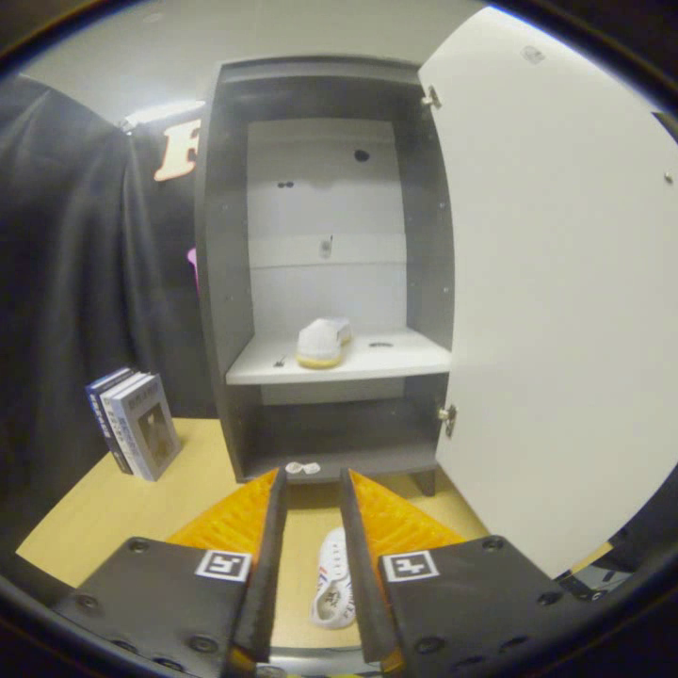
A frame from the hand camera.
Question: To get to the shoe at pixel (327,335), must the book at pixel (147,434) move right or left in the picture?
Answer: right

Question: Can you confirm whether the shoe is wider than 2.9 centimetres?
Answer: yes

